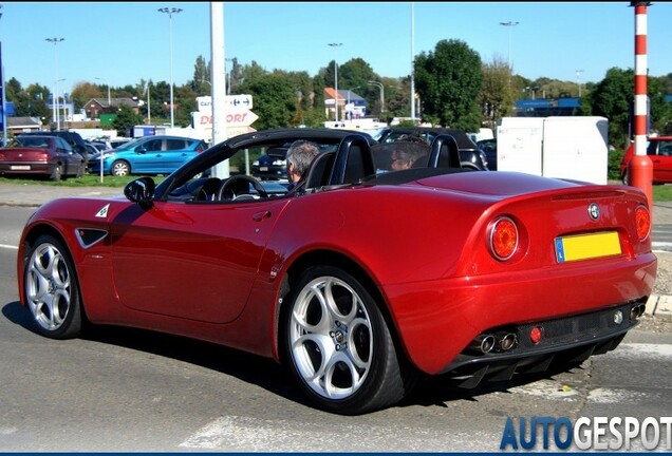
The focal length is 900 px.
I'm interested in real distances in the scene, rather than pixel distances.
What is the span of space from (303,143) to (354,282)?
5.28ft

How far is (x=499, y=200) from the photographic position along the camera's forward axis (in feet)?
13.9

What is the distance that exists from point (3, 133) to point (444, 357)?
114 ft

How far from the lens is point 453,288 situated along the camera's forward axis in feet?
13.2

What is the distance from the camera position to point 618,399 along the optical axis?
477cm

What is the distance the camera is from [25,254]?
6496mm

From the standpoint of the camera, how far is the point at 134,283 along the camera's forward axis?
18.5 ft

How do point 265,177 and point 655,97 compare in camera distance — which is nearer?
point 265,177

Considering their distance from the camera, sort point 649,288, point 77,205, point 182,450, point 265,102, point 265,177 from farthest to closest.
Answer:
point 265,102
point 265,177
point 77,205
point 649,288
point 182,450

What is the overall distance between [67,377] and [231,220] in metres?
1.42

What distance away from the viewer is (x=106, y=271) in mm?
5844

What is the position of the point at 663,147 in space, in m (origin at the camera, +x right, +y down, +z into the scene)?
(9.93, -2.45, 27.23)

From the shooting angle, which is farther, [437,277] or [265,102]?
[265,102]

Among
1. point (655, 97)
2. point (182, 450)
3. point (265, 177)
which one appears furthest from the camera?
point (655, 97)

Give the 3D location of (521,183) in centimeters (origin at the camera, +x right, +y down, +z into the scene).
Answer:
(97, -24, 471)

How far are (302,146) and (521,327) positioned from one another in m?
2.09

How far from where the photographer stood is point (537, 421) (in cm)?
439

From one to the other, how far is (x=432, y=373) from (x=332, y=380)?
70cm

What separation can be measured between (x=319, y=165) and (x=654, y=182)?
80.2ft

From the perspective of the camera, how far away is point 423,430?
429 centimetres

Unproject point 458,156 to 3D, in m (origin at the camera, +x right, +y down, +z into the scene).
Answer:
(0.80, -0.47, 5.87)

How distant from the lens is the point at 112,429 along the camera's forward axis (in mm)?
4395

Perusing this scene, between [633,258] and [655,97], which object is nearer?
[633,258]
